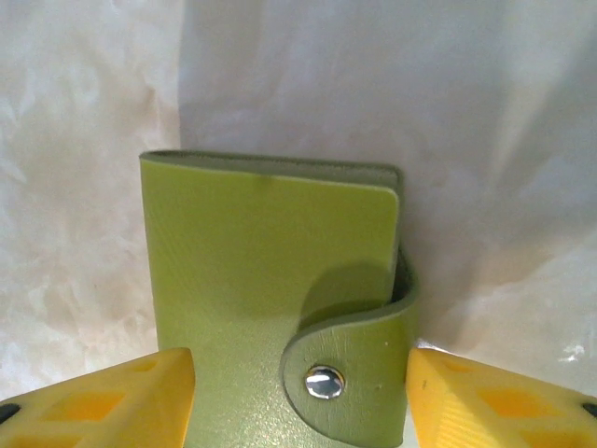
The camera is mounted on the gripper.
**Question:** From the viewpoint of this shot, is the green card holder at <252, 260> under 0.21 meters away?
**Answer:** Yes.

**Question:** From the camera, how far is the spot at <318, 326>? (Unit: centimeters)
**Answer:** Close to 9.0 centimeters.

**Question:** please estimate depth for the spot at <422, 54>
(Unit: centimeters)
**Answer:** Depth: 8.3 centimeters.

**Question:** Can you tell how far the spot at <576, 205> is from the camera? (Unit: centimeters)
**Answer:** I'd estimate 7.9 centimeters.

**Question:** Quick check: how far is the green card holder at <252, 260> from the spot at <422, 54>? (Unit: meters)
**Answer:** Approximately 0.064 meters.

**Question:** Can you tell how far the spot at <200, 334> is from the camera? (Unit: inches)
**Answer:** The depth is 4.3 inches.

